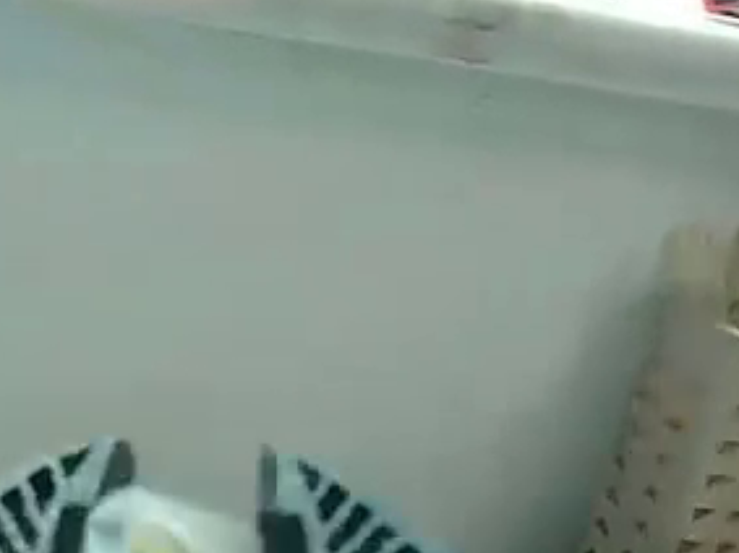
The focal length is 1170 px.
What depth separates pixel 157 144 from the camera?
44.9 centimetres

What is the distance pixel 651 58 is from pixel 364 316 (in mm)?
158

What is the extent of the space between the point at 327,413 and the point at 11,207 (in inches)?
6.72

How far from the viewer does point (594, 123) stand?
513 mm

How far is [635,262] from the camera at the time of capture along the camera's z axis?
548 millimetres

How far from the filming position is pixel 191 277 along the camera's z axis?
47.6 cm

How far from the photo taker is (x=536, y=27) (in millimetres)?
468

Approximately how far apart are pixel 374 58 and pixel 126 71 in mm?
99

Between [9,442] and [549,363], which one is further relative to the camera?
[549,363]

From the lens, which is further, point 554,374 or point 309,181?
point 554,374

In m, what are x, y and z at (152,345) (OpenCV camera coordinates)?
(-0.090, 0.029, 0.483)

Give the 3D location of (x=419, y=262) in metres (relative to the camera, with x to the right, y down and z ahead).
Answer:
(0.021, -0.006, 0.511)

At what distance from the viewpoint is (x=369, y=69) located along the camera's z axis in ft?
1.533

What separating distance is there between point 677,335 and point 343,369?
154 mm

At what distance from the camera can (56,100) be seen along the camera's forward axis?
43.0cm

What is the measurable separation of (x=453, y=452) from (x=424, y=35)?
0.203m

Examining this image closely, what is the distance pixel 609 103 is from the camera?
0.512 meters

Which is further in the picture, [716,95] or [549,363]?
[549,363]

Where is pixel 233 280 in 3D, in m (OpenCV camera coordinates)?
(-0.056, 0.002, 0.483)

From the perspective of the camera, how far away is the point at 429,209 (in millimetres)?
502
